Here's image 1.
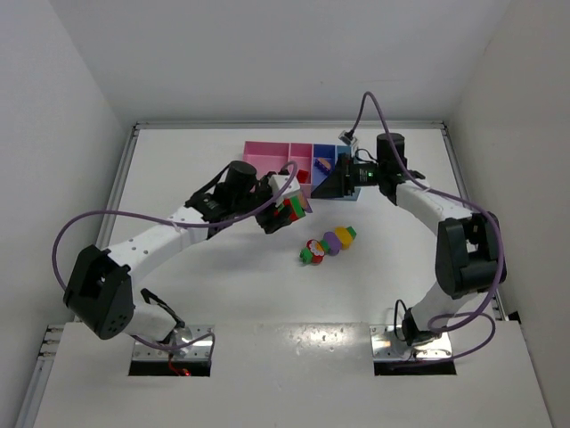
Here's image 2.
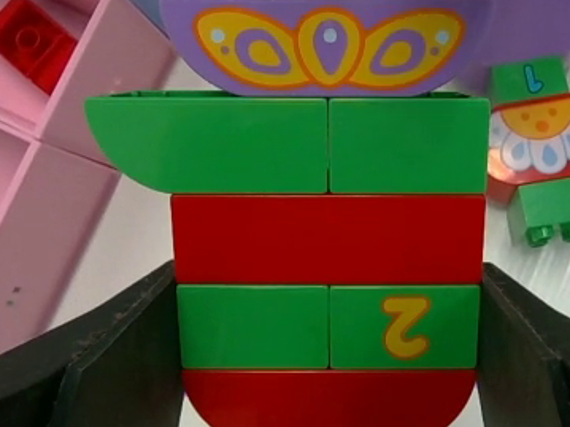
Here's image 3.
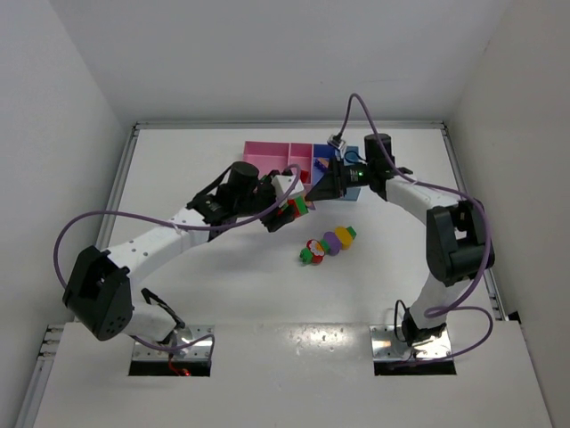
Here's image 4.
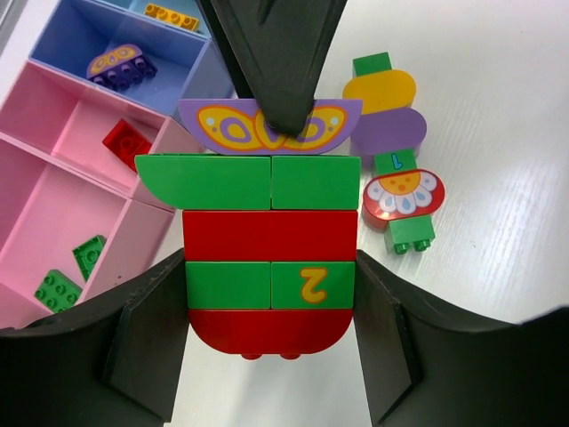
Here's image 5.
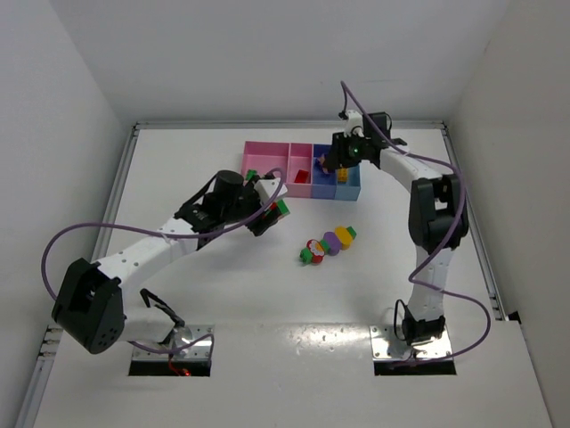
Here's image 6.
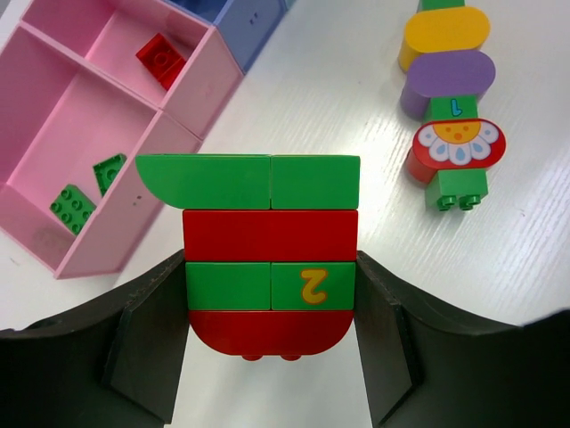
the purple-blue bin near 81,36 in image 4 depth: 14.1 inches
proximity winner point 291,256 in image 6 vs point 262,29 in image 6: point 291,256 in image 6
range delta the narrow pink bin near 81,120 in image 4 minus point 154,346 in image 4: 11.1 inches
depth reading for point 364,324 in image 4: 4.6 inches
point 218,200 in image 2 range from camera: 5.0 inches
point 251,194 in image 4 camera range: 4.8 inches
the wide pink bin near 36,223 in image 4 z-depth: 14.6 inches
